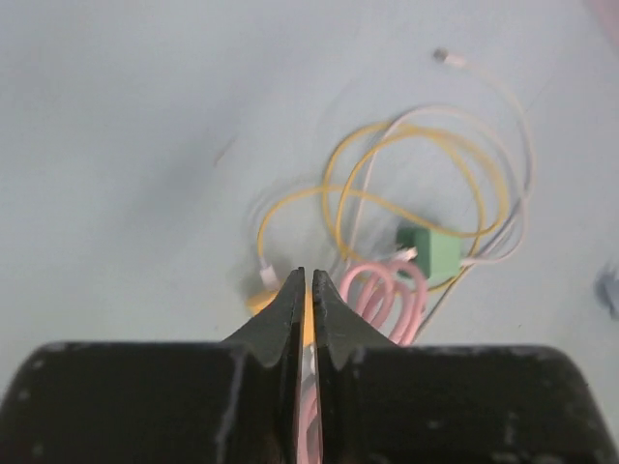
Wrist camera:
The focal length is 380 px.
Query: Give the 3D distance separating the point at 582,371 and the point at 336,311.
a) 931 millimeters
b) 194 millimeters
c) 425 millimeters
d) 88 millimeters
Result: c)
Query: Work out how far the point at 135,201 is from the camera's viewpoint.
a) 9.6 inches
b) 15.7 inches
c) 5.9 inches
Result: a)
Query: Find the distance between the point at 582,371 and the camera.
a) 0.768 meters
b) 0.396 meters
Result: b)
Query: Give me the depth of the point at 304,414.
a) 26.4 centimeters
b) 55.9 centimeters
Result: a)
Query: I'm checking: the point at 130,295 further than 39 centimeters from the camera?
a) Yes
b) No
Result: b)
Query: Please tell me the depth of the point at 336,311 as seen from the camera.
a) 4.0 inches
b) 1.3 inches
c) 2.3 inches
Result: a)
